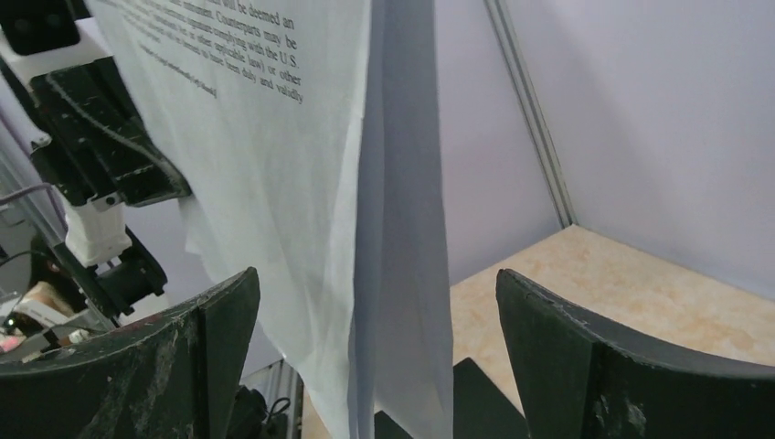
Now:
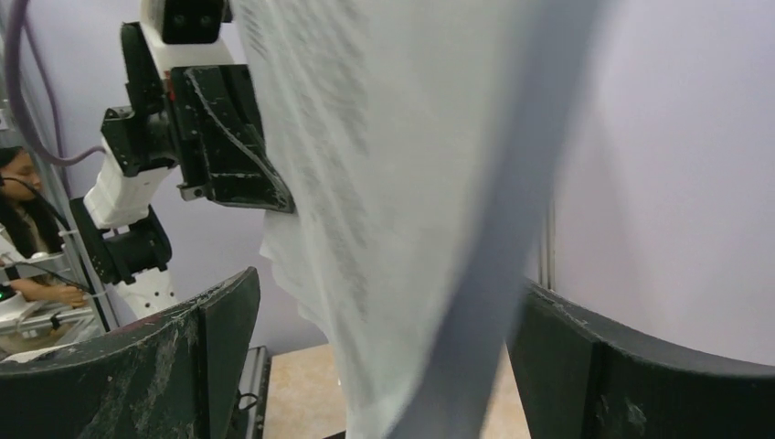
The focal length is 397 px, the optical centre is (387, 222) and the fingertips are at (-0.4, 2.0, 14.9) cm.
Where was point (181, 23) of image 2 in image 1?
[26, 29]
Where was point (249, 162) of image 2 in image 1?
[138, 155]
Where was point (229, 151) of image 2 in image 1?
[122, 149]
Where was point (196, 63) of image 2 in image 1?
[59, 67]
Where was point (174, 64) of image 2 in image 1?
[35, 74]
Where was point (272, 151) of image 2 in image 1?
[155, 136]
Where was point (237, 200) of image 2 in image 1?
[147, 198]
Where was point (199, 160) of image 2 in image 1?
[101, 167]
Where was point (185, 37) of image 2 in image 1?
[41, 44]
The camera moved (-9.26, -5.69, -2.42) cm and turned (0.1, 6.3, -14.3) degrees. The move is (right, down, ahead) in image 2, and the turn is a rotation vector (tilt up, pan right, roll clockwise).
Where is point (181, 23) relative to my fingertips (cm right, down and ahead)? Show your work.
Match in image 1: (26, 29)
Lens distortion: small
With the camera's turn undone = (26, 29) rotated by (-0.1, -6.3, 14.3) degrees = (7, -89)
Parallax in x = 7 - 181 = -174 px
Pixels from centre = 7 - 387 = -380 px
Depth = (focal length * move right - pixels from centre * move ahead) / parallax = (397 * (-9.26) - (-380) * (-2.42)) / (-174) = (-3676.22 - 919.6) / (-174) = -4595.82 / (-174) = 26.4 cm
Right of the camera ~ -13.9 cm
Down from the camera ~ -13.4 cm
From the fingertips = (right, down, depth) - fingertips = (-13.9, -13.4, 26.4) - (-0.4, 2.0, 14.9) = (-13.5, -15.4, 11.5) cm
Between the fingers? no
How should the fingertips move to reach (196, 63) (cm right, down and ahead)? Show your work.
Match in image 1: (59, 67)
Lens distortion: small
With the camera's turn undone = (59, 67) rotated by (-0.1, -6.3, 14.3) degrees = (35, -37)
Parallax in x = 35 - 196 = -161 px
Pixels from centre = 35 - 387 = -352 px
Depth = (focal length * move right - pixels from centre * move ahead) / parallax = (397 * (-9.26) - (-352) * (-2.42)) / (-161) = (-3676.22 - 851.84) / (-161) = -4528.06 / (-161) = 28.1 cm
Right of the camera ~ -13.8 cm
Down from the camera ~ -11.4 cm
From the fingertips = (right, down, depth) - fingertips = (-13.8, -11.4, 28.1) - (-0.4, 2.0, 14.9) = (-13.4, -13.4, 13.2) cm
Between the fingers? no
